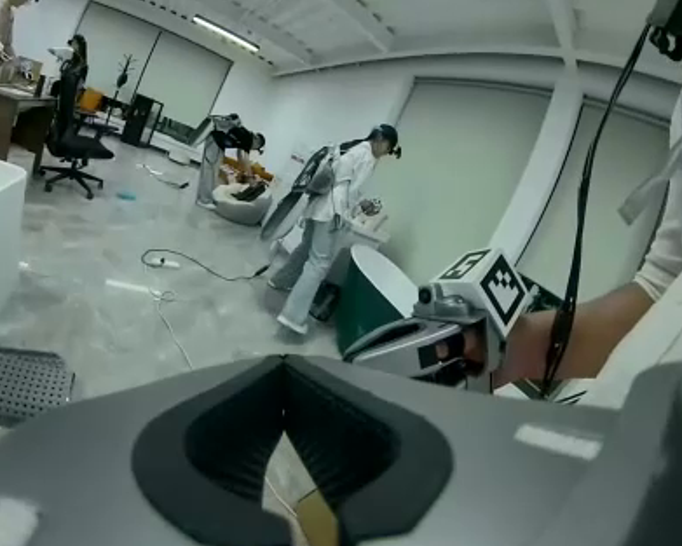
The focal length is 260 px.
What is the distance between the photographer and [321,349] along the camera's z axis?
5.816ft

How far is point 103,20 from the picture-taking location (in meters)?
2.127

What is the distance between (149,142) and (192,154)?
978mm

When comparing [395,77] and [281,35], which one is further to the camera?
[281,35]

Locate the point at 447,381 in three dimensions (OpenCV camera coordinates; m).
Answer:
(0.107, 0.107, 0.258)

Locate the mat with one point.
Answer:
(16,384)

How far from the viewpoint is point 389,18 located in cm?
202.3

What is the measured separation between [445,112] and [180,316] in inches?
107.83

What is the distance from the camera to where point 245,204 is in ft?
10.037

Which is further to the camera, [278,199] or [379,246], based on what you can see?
[278,199]

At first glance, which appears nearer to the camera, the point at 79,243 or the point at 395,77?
the point at 79,243

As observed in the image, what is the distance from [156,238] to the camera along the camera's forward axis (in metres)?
1.748

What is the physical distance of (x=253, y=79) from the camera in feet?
13.331

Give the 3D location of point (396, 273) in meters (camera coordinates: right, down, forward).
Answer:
(0.447, 0.004, 2.148)

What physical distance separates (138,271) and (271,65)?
4.891 meters

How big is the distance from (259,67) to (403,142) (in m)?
3.720

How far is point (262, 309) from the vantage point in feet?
5.875

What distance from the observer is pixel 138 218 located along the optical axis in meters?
1.809
